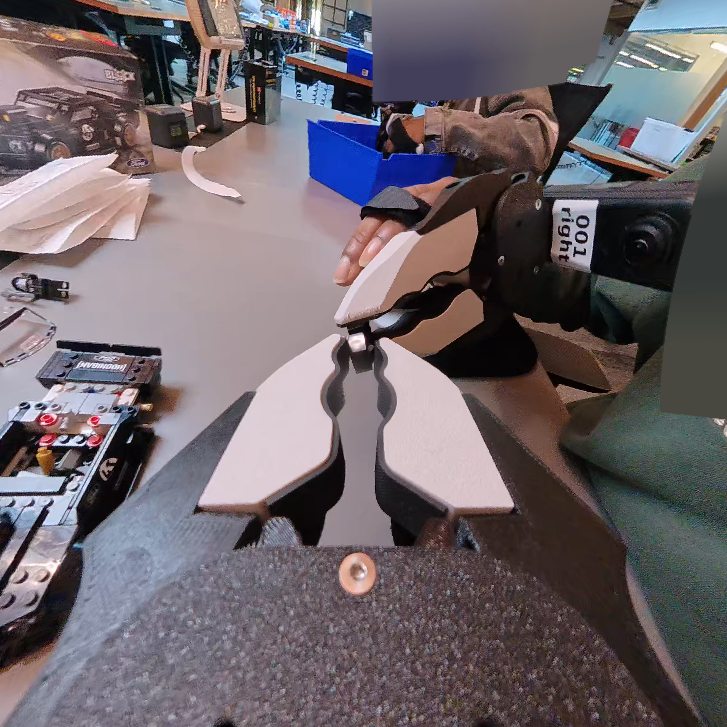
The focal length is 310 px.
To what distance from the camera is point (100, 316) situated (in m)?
0.274

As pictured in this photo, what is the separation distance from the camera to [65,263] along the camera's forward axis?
310 millimetres

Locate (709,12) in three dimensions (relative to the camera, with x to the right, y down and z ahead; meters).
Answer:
(4.338, -4.400, 3.821)

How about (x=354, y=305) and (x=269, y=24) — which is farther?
(x=269, y=24)

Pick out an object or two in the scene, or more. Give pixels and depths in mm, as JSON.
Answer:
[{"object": "grey table", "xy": [236, 275], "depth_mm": 358}, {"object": "partly built black lego car", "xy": [66, 440], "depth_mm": 184}, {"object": "blue bin", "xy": [354, 165], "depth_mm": 583}]

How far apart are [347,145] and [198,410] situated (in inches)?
22.39

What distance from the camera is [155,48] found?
2775mm

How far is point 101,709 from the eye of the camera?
0.120 ft

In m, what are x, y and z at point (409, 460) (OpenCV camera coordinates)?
(0.011, 0.023, 0.073)

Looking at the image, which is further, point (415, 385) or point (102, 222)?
point (102, 222)

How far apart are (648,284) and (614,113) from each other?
6.733 m

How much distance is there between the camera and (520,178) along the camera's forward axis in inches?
7.08

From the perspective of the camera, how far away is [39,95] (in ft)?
1.143

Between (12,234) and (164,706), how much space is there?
1.489 feet

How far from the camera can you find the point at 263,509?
6.2 cm

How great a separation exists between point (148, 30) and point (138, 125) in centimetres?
317.6

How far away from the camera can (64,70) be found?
1.158ft

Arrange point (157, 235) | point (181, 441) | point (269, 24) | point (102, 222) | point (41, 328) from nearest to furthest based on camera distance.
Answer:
point (181, 441) → point (41, 328) → point (102, 222) → point (157, 235) → point (269, 24)
